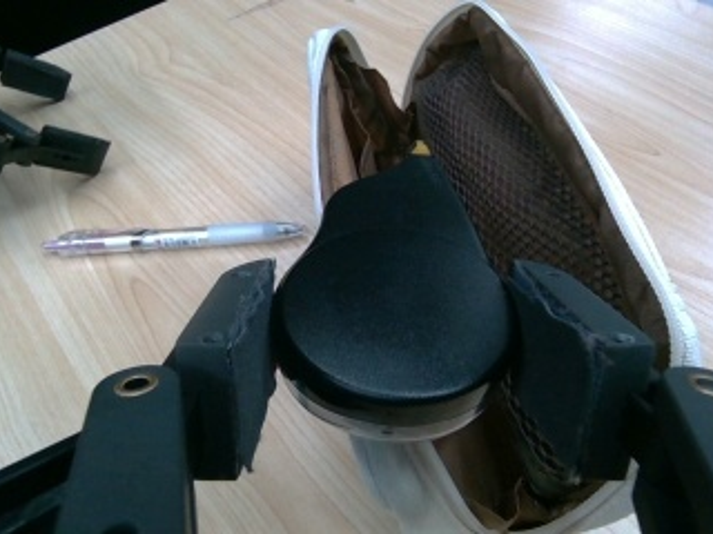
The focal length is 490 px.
[request] How far does the camera sit from the pen at (174, 236)? A rough figure will do. Tell me briefly.
[reply] Its depth is about 263 mm.
[request] Estimate how far from the lens the spot at (108, 83) is. A rough figure will do. Tell me briefly.
[reply] It's 365 mm away.
[request] The pouch at (593, 156) — depth? A rough figure will do. Tell me briefly.
[reply] It's 138 mm away.
